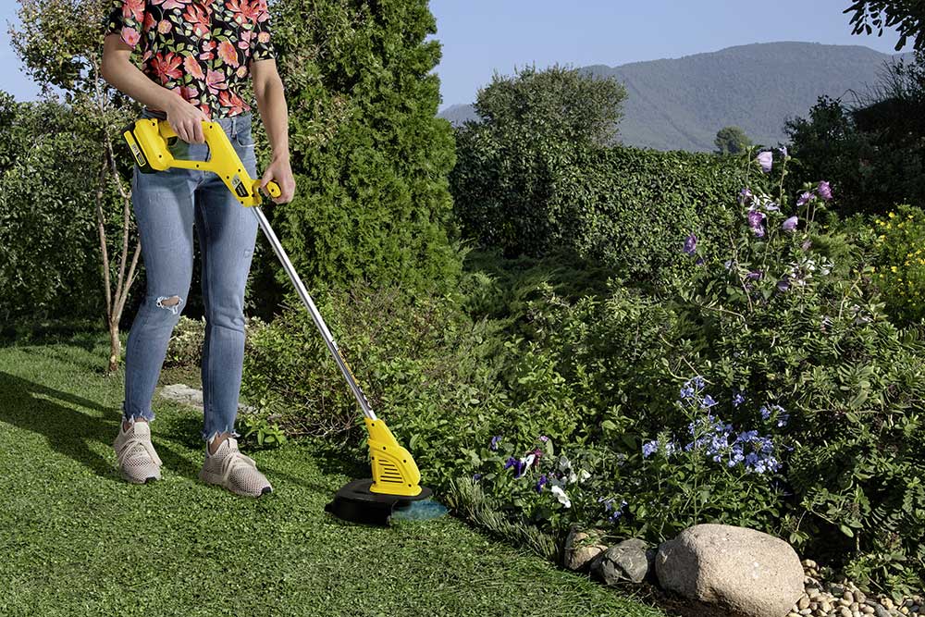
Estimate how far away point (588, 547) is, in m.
3.184
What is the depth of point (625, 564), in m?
3.059
